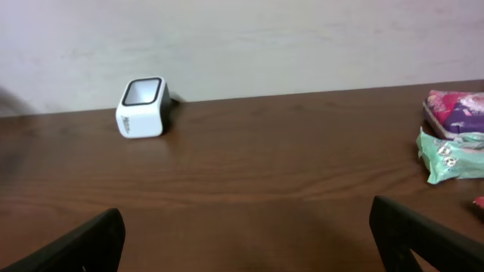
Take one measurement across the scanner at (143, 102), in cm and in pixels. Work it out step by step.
Physical size ≈ 12.6 cm
Endpoints: (143, 78), (143, 137)
Size in pixels = 137 − 78 = 59 px
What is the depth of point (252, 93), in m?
0.604
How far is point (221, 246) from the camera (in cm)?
27.1
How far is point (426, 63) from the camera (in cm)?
55.9
